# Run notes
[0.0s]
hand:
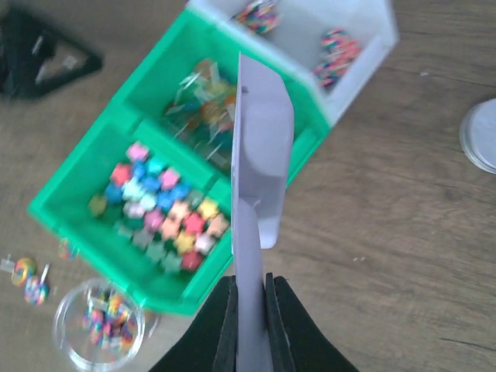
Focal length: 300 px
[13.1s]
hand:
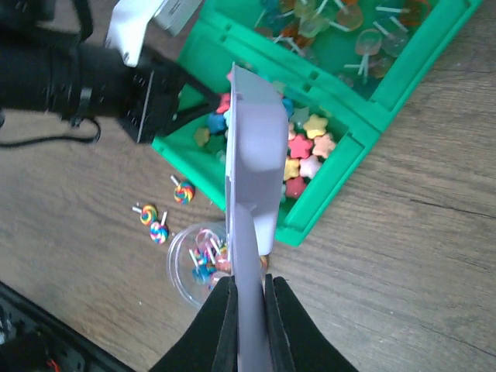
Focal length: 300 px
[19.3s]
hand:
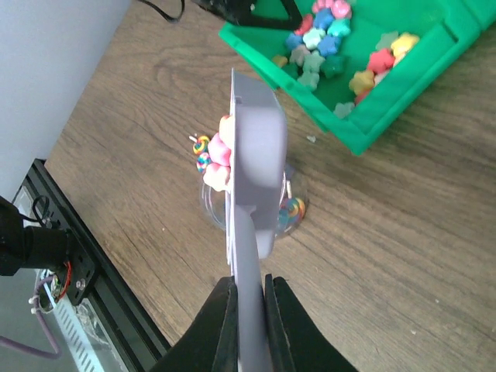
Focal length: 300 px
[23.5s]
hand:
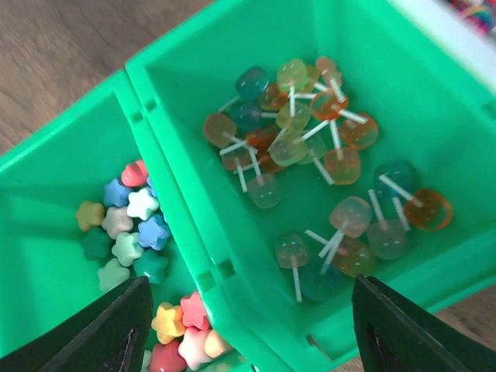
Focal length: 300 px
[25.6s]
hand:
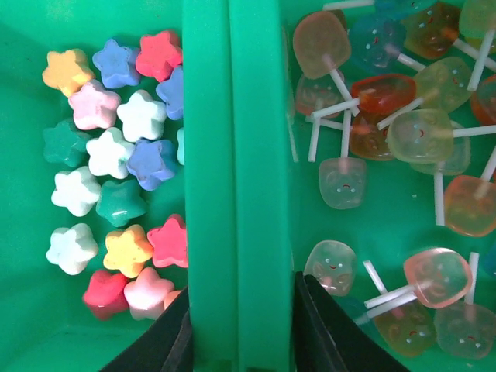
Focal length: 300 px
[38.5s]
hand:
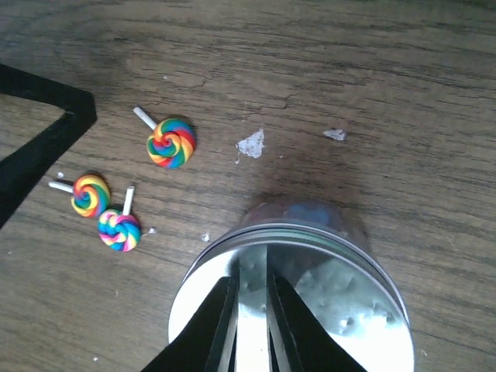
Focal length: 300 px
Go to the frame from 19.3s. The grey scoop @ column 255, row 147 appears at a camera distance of 4.8 inches.
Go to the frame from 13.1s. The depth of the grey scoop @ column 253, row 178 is 4.9 inches.
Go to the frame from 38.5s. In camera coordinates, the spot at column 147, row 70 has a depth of 6.5 inches.
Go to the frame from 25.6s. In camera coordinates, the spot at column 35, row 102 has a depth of 6.3 inches.
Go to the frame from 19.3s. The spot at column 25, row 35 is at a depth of 22.7 inches.
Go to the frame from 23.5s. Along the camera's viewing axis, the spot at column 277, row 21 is 6.8 inches out.
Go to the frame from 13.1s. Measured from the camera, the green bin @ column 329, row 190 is 10.0 inches away.
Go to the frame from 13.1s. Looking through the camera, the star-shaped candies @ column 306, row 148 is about 11.2 inches away.
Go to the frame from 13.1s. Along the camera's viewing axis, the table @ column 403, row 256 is 10.3 inches out.
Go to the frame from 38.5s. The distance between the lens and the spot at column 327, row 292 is 3.7 inches.
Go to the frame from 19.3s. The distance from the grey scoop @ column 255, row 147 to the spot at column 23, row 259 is 17.4 inches.
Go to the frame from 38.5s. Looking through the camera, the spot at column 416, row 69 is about 5.4 inches away.
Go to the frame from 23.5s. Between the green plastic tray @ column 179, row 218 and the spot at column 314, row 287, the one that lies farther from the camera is the spot at column 314, row 287.
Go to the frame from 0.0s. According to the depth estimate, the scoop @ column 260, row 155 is 4.8 inches from the camera.
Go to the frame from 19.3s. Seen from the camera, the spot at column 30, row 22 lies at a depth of 22.5 inches.
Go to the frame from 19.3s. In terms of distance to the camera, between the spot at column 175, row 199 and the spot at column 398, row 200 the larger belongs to the spot at column 175, row 199.
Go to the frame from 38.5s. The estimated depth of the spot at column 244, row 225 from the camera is 4.4 inches.
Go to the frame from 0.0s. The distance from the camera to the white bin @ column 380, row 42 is 12.7 inches.
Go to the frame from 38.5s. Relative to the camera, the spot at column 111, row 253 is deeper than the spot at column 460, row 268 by 1.6 inches.
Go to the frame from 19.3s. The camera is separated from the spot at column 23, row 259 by 16.3 inches.
